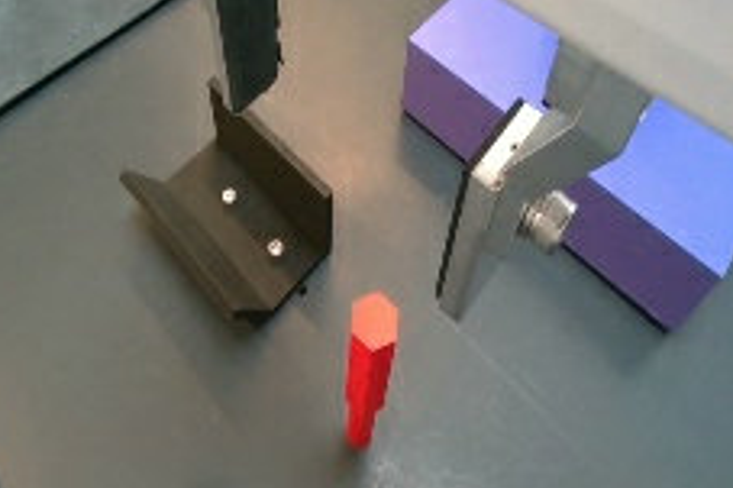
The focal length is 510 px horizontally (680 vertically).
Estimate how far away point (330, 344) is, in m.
0.328
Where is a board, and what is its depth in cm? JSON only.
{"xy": [489, 69], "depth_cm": 35.8}
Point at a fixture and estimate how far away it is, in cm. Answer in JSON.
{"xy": [240, 224], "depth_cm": 36.1}
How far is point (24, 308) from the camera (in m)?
0.340
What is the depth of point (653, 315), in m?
0.327
